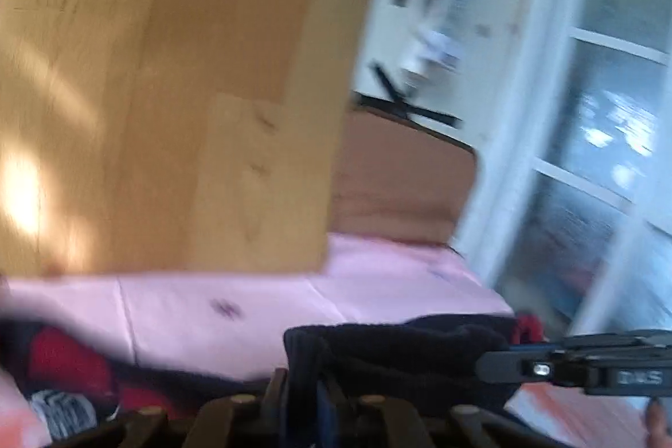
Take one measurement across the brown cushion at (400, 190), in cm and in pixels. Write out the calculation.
Actual span ~ 18.4 cm
Endpoints: (390, 239), (415, 124)
Apparent span = sqrt((415 - 390)**2 + (239 - 124)**2) = 118 px
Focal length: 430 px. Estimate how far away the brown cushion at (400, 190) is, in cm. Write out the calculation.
Distance = focal length * actual span / apparent span = 430 * 18.4 / 118 = 67.1 cm
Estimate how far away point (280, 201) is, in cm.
53.2
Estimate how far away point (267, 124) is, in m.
0.48
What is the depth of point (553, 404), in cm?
41.3
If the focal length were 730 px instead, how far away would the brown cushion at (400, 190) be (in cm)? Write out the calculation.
Distance = focal length * actual span / apparent span = 730 * 18.4 / 118 = 113.8 cm
